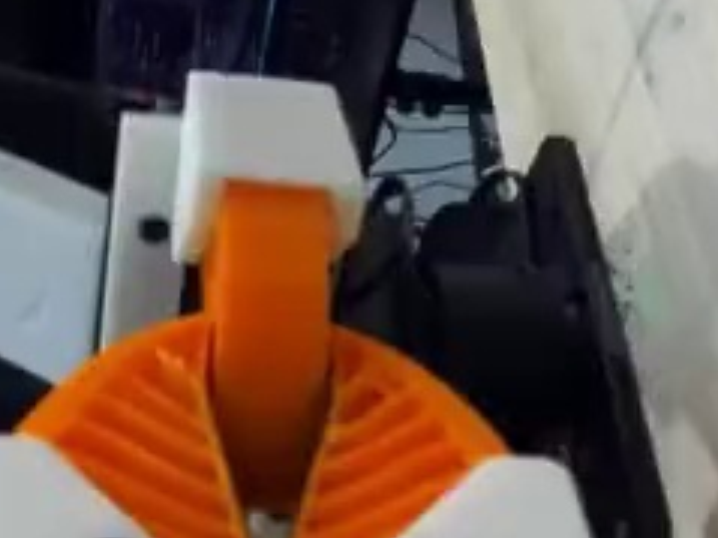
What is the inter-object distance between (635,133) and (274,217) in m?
0.29

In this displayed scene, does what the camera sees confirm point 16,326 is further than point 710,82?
No

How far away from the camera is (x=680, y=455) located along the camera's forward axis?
380 millimetres

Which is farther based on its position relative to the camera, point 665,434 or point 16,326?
point 665,434

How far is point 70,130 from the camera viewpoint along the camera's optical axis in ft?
1.11

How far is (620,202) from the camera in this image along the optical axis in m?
0.44

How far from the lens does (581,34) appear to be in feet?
1.64

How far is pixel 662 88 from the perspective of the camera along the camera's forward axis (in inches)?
16.56

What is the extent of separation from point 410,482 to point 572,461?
279 millimetres

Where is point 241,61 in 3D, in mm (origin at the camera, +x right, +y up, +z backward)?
(-129, 227, -1193)

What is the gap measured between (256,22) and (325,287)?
1025 mm

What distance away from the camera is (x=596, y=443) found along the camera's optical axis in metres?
0.41

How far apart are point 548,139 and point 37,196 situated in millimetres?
267

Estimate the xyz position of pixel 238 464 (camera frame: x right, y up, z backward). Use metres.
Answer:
(-0.020, -0.032, -0.176)

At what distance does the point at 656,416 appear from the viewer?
0.40 meters

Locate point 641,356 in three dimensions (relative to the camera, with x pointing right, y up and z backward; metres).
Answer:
(0.102, -0.032, -0.414)

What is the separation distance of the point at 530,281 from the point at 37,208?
222mm

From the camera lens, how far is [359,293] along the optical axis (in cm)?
33.5

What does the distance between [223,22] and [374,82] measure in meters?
0.26

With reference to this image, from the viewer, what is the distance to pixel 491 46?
624 millimetres
